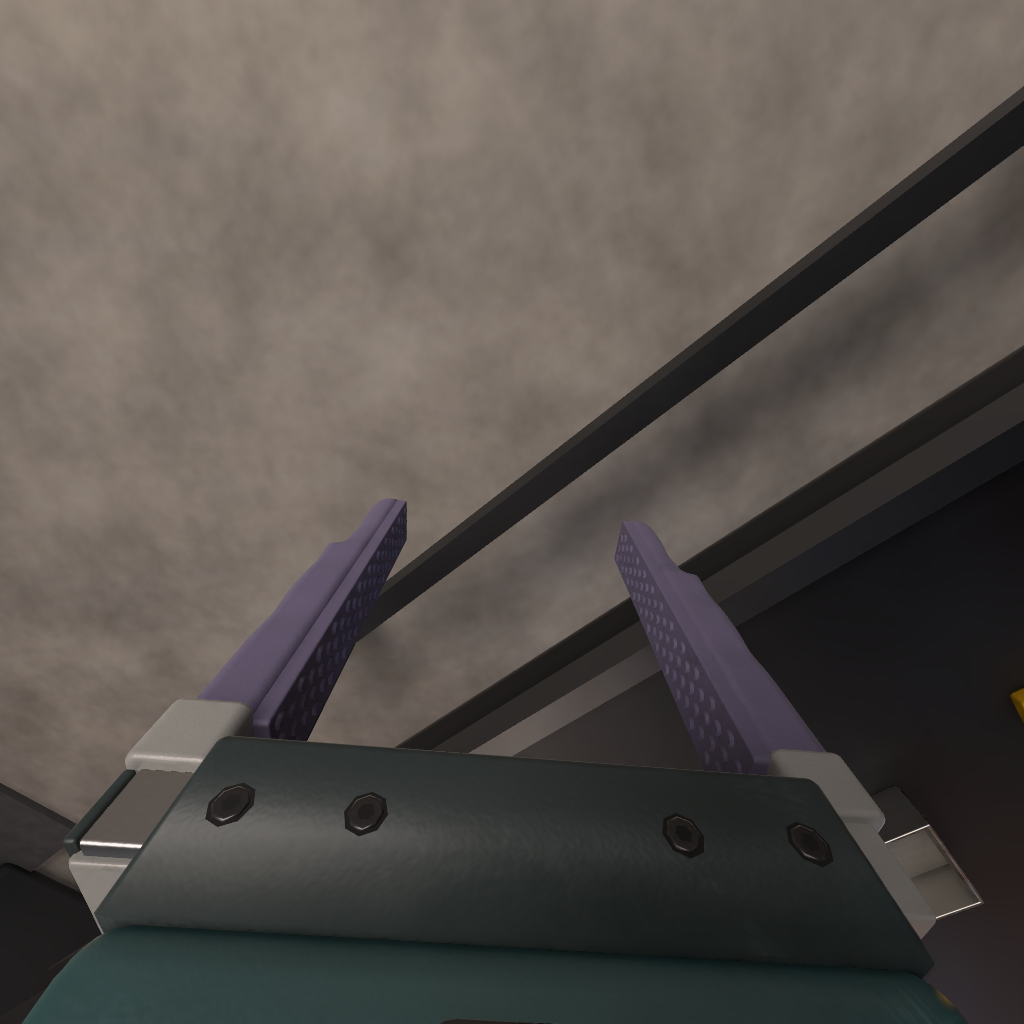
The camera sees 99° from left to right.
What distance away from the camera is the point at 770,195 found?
0.851m

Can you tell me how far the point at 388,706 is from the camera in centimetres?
136.4

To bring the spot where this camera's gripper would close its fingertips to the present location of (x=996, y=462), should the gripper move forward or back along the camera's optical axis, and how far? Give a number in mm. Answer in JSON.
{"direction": "forward", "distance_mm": 40}

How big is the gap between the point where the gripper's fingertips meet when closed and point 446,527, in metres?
0.974

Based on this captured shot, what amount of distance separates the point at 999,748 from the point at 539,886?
1.494 feet

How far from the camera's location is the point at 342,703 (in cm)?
136.0

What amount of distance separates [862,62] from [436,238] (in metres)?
0.818

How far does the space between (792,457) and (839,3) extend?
2.644ft

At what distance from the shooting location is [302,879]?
0.143ft

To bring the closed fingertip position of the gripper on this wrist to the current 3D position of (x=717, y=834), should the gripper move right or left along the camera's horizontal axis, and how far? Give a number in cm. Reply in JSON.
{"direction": "right", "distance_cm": 2.4}

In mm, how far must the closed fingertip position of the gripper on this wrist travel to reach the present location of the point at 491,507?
650

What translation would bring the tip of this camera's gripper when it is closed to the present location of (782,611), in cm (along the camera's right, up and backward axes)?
(16.5, -5.4, -9.9)

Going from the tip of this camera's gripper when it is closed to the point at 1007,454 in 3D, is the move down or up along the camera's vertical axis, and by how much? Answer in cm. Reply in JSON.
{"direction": "up", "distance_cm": 3.4}

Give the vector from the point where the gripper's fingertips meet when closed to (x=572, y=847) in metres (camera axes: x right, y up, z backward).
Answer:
(0.006, -0.030, 0.119)

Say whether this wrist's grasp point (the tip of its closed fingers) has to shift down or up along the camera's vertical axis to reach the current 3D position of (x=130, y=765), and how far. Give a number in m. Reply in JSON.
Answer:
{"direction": "down", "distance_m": 0.029}

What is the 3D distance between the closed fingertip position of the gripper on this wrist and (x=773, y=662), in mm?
223

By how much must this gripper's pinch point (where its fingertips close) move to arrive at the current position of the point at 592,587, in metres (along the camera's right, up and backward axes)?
(0.220, -0.199, -1.027)

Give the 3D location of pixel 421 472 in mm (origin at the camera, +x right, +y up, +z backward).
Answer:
(-221, 97, -1069)

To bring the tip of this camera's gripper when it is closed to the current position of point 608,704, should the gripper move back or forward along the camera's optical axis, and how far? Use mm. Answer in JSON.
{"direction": "forward", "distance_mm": 128}

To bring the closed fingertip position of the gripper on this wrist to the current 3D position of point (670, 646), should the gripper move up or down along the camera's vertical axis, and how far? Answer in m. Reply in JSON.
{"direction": "down", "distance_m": 0.027}
